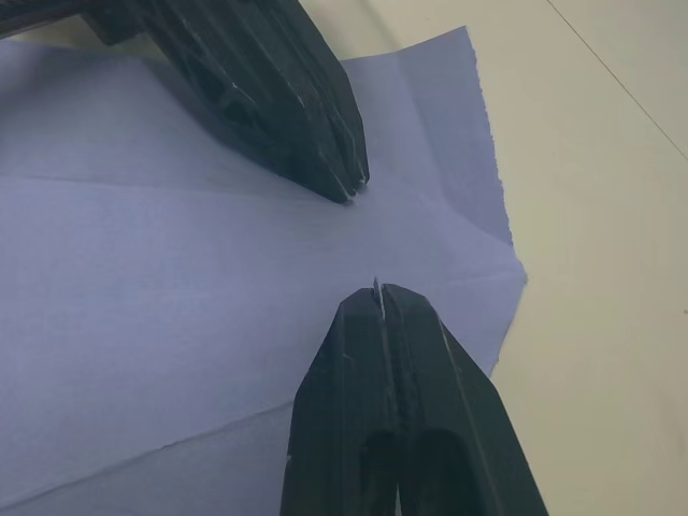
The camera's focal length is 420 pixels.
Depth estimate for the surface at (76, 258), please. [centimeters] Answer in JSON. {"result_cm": 8.6}
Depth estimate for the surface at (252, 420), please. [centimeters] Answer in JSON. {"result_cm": 8.3}
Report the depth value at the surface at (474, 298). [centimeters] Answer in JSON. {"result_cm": 11.4}
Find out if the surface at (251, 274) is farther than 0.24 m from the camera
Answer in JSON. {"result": false}
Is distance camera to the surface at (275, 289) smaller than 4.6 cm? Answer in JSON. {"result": false}
